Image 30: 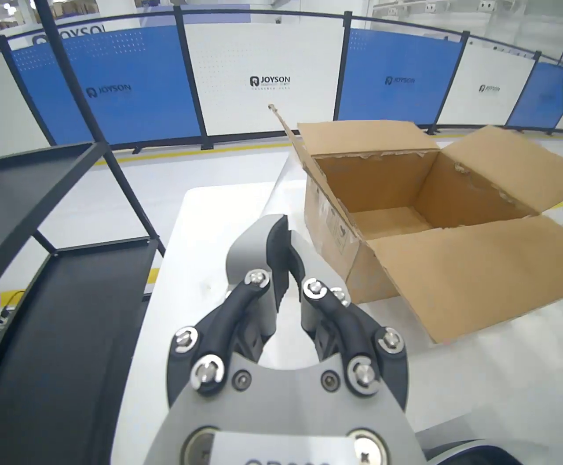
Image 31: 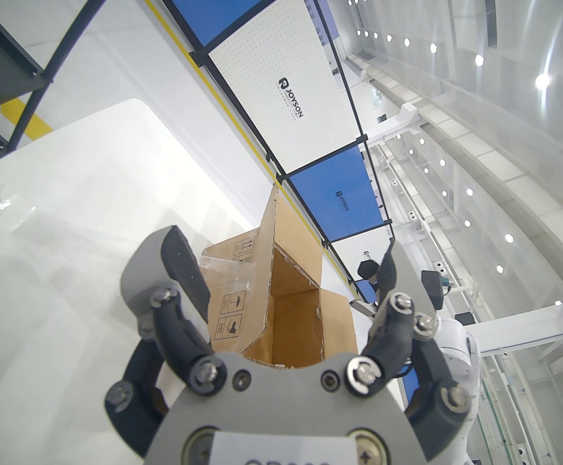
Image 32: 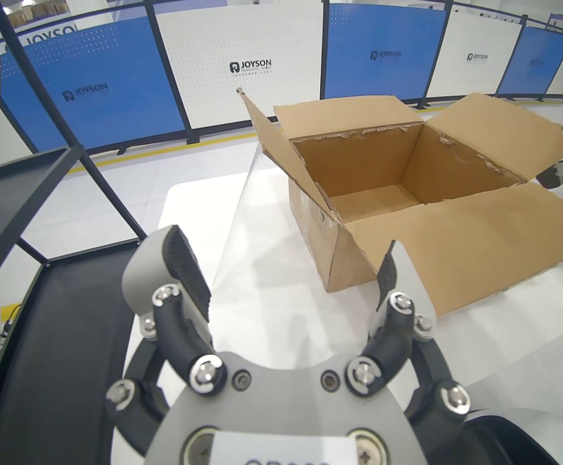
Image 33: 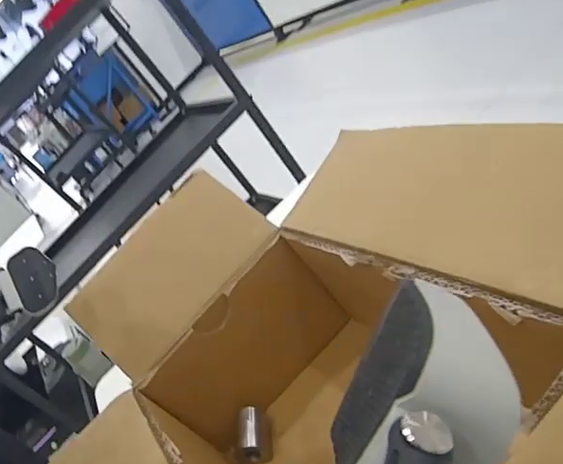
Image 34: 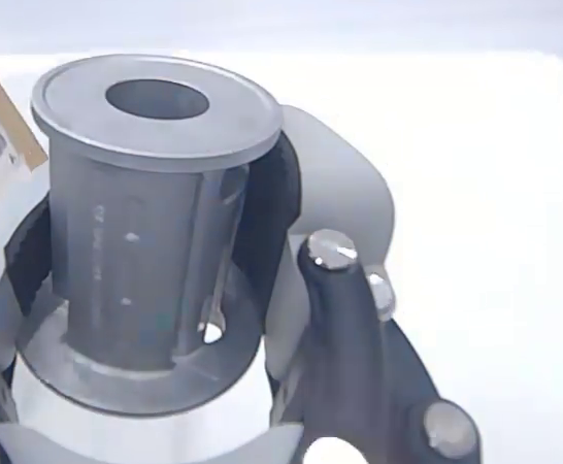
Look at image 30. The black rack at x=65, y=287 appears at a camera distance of sixty-one centimetres.
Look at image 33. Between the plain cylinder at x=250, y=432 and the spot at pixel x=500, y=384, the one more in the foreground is the spot at pixel x=500, y=384.
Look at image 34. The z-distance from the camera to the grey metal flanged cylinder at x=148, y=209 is nine centimetres.
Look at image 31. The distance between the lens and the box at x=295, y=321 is fifty-eight centimetres.
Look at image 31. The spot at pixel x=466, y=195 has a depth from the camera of five hundred fourteen centimetres.
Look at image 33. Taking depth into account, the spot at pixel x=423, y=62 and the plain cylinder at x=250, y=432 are two hundred twenty-seven centimetres apart.
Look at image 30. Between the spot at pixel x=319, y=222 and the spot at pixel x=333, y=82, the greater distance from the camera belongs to the spot at pixel x=333, y=82.
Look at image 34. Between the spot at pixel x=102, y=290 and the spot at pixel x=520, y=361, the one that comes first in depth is the spot at pixel x=102, y=290.
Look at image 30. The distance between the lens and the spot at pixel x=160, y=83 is one hundred eighty-nine centimetres.
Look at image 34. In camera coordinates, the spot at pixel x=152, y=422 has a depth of twenty-eight centimetres.
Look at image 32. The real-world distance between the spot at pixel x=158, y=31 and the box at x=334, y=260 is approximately two hundred forty-six centimetres.
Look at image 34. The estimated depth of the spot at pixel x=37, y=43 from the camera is one hundred eighty centimetres.
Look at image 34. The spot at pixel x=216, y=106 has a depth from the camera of ten centimetres.
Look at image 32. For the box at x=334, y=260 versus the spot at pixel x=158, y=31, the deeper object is the spot at pixel x=158, y=31.
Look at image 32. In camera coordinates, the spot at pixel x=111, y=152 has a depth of two hundred thirty centimetres.
